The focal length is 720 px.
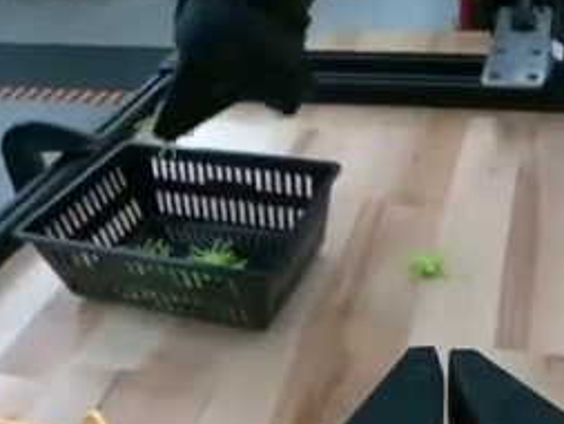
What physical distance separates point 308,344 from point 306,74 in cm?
14.2

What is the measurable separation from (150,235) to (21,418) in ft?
0.511

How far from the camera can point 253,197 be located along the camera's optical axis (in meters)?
0.462

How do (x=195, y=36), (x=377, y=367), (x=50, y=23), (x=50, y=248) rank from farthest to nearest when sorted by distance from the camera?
(x=50, y=23)
(x=50, y=248)
(x=377, y=367)
(x=195, y=36)

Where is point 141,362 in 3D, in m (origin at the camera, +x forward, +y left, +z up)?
(0.390, 0.073, -0.080)

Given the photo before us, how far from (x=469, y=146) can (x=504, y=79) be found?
81 mm

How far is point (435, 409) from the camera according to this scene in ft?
0.263

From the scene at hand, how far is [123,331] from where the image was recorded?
41.4 centimetres

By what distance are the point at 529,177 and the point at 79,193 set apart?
295mm

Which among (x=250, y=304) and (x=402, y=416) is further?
(x=250, y=304)

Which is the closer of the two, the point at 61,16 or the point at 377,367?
the point at 377,367

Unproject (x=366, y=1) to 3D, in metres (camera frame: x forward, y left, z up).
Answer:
(3.281, -0.389, 0.944)

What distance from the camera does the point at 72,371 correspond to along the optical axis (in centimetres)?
39.2

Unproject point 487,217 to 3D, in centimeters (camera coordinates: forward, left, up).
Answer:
(45.6, -13.3, -0.4)

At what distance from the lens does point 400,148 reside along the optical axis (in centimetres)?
54.7

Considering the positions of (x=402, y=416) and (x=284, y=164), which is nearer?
(x=402, y=416)

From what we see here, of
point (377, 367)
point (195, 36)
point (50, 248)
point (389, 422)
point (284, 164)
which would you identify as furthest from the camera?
point (284, 164)

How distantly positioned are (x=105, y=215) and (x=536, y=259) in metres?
0.267

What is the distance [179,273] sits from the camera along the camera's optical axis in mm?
385

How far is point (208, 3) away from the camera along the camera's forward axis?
0.315m

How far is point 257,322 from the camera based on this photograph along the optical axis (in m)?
0.391

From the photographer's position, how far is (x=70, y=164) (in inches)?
21.89

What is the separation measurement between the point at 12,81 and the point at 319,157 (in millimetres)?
2885
